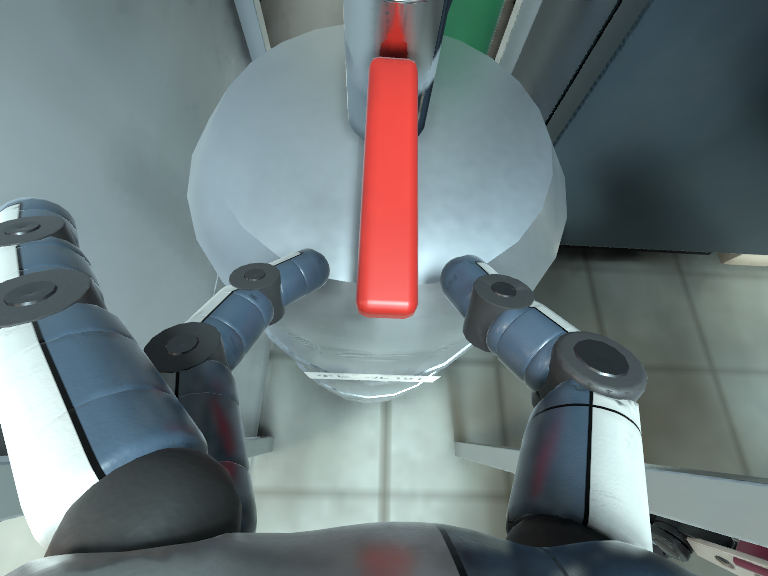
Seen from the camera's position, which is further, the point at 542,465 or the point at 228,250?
the point at 228,250

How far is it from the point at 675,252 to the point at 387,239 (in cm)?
85.3

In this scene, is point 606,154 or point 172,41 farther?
point 606,154

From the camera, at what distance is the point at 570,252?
0.706 metres

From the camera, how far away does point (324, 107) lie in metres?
0.196

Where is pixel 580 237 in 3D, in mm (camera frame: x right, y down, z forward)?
(316, -81, 556)

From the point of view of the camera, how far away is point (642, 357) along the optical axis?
63.1 cm

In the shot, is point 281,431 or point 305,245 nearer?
point 305,245

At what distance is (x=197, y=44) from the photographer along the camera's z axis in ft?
1.026

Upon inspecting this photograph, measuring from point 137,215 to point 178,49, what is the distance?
150 millimetres

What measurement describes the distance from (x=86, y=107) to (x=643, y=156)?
504mm

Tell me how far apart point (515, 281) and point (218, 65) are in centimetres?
39.3

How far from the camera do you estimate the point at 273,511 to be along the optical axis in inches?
20.03

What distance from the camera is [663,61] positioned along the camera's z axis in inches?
11.51

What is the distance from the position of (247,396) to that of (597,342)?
0.491m

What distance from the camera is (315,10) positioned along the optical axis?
41.6 centimetres

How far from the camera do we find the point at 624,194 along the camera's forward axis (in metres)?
0.455

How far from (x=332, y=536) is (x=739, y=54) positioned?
44.6 cm

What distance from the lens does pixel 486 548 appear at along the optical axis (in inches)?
1.38

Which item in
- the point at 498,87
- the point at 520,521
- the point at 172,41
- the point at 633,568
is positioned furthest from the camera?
the point at 172,41

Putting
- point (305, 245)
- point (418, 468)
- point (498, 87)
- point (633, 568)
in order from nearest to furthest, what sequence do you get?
point (633, 568) < point (305, 245) < point (498, 87) < point (418, 468)

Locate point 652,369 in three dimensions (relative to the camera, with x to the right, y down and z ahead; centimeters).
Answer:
(48.3, 14.7, 62.3)

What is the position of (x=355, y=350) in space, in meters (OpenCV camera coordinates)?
(-0.016, 0.034, 0.190)
